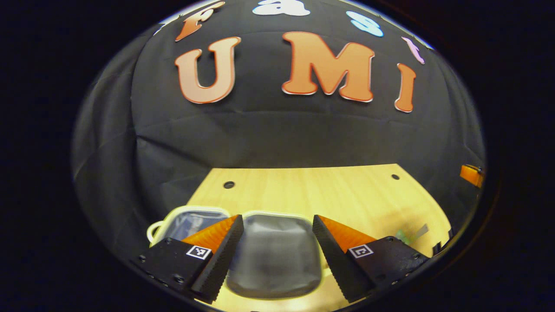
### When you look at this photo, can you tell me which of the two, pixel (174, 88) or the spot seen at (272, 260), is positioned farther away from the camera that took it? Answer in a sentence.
Between pixel (174, 88) and the spot seen at (272, 260), the object deeper in the scene is pixel (174, 88).

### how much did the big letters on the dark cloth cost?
i can't tell what the letters cost from a photo.

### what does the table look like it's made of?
it looks like light-coloured wood or a wood-effect board.

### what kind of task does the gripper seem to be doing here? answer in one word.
grasping

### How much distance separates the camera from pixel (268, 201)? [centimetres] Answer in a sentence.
Relative to the camera, pixel (268, 201) sits at a depth of 48.7 cm.

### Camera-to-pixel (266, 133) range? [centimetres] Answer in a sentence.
The z-distance from the camera to pixel (266, 133) is 57.7 cm.

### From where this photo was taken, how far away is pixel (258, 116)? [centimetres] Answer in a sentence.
The camera sees pixel (258, 116) at a depth of 53.3 cm.

